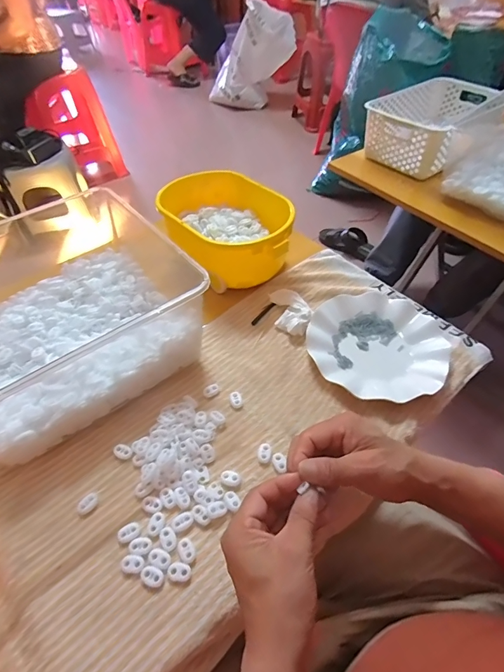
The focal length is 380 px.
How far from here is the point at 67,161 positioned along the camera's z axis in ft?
4.894

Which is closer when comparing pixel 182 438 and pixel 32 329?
pixel 182 438

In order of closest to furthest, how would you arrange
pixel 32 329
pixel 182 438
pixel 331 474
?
pixel 331 474 → pixel 182 438 → pixel 32 329

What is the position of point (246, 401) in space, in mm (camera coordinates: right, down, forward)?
(-7, 83, 486)

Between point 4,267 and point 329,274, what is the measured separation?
1.311 metres

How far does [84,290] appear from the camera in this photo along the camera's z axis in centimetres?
56.1

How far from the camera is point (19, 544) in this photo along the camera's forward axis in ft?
1.250

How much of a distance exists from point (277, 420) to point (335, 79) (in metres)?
1.911

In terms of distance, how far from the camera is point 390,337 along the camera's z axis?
543mm

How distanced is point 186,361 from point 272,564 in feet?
0.842

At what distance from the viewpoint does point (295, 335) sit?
540 millimetres

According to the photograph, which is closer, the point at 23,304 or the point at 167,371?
the point at 167,371

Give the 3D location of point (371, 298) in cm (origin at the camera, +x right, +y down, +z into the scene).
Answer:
(18.0, -5.6, 57.5)

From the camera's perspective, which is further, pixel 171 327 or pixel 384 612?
pixel 171 327

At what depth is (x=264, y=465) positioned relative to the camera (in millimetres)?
430

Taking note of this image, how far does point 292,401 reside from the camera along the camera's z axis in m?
0.480

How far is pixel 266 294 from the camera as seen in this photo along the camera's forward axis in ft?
1.947

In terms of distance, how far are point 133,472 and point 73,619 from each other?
13.5cm

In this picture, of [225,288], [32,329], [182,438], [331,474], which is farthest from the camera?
[225,288]

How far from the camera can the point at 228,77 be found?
2376mm

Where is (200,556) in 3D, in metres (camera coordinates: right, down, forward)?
(-0.051, 0.216, 0.375)

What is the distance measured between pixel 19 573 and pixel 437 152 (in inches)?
37.79

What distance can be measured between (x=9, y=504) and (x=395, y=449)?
0.398m
